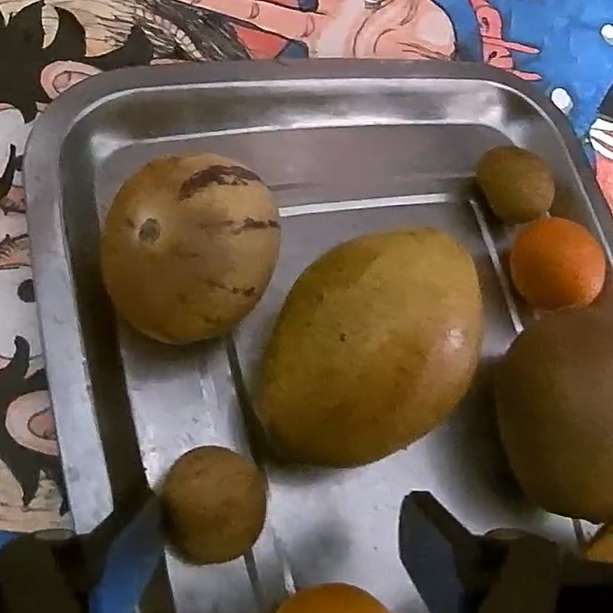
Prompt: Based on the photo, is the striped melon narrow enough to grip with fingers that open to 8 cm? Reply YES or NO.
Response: YES

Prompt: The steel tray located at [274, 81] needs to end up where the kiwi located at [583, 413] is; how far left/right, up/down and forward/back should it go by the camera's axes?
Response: Right 8.4 cm, down 10.6 cm, back 4.4 cm

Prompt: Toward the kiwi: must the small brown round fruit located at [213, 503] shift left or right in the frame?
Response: Right

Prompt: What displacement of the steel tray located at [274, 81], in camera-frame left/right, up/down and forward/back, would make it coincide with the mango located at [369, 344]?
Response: Right 2.2 cm, down 8.7 cm, back 5.9 cm

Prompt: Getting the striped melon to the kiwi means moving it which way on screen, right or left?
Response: Right

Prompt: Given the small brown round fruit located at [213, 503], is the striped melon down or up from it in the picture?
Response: Up

